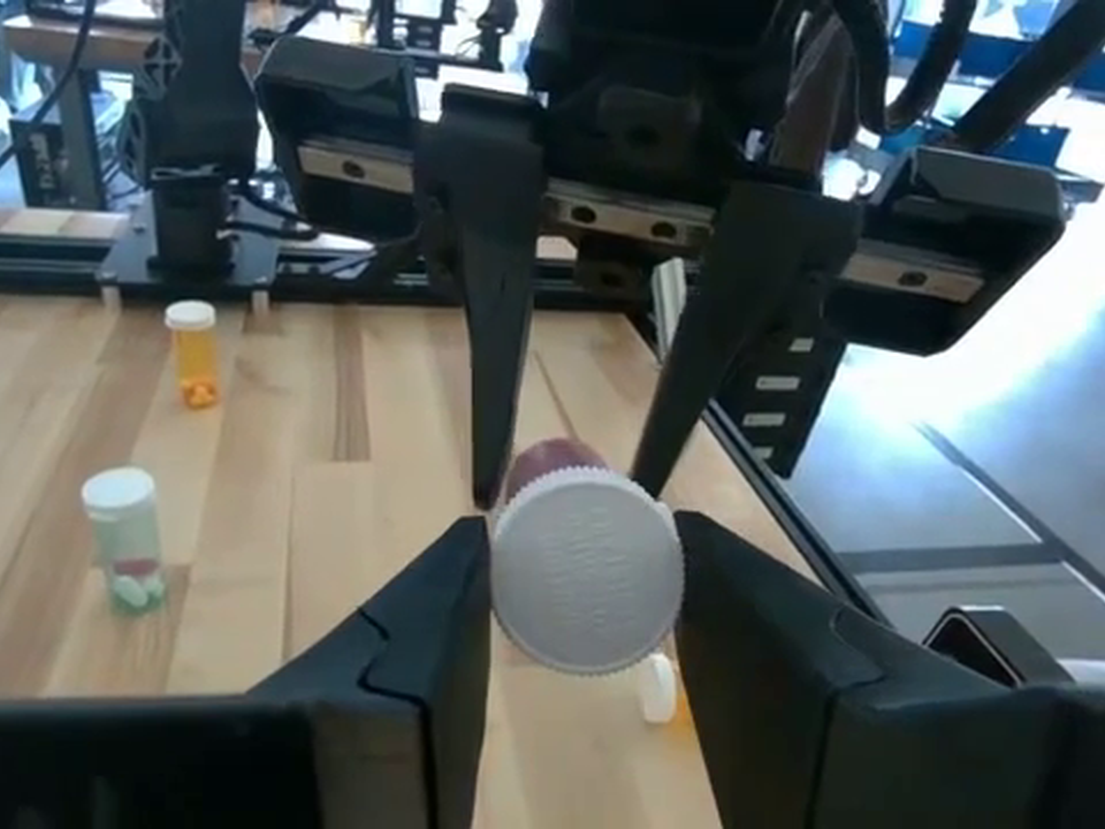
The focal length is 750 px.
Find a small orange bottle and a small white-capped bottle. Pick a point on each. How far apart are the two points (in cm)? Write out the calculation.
Small orange bottle: at (187, 314), depth ≈ 44.1 cm
Small white-capped bottle: at (120, 487), depth ≈ 30.3 cm
Gap across the image ≈ 9.6 cm
Depth gap = 44.1 - 30.3 = 13.8 cm
Straight-line distance = √(gap across the image² + depth gap²) = √(9.6² + 13.8²) = 16.8 cm
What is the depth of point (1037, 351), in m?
3.05
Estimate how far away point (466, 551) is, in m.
0.09
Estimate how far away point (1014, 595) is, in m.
1.75
